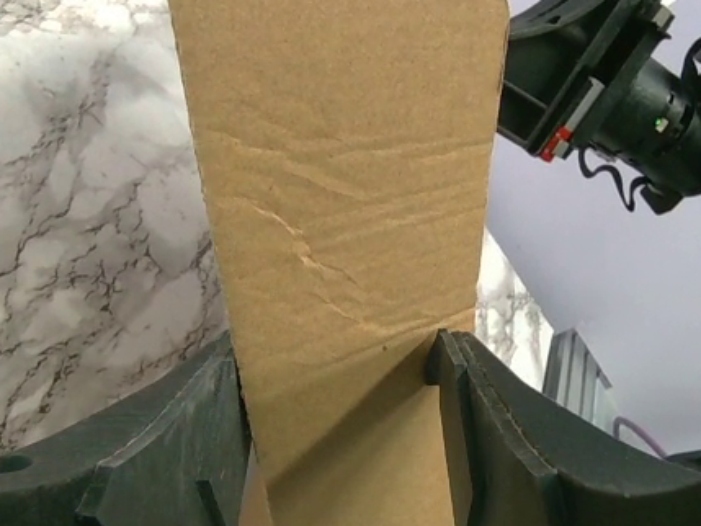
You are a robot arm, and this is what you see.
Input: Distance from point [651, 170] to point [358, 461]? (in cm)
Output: 30.1
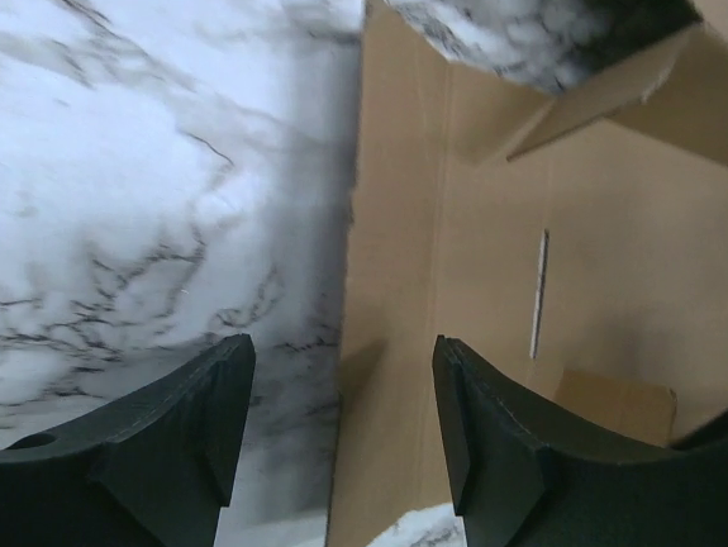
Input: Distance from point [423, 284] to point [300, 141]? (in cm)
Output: 7.0
